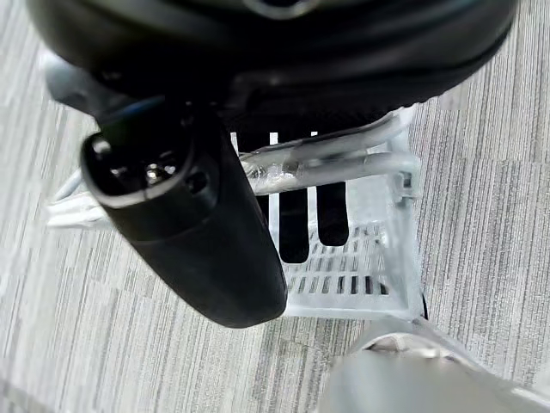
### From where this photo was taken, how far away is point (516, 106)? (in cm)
Maybe 54.2 cm.

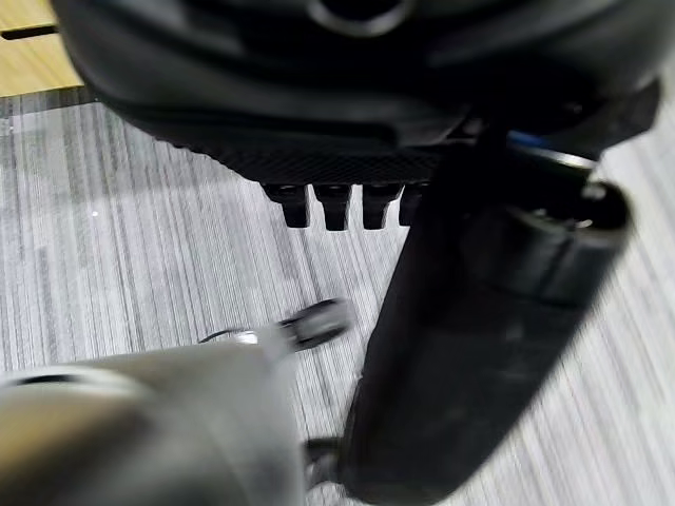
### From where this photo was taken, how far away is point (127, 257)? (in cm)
Maybe 57.7 cm.

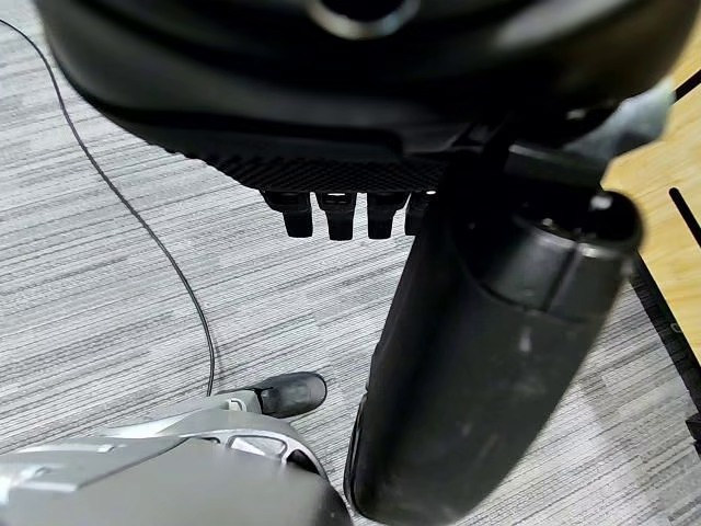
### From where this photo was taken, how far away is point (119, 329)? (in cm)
Maybe 56.4 cm.

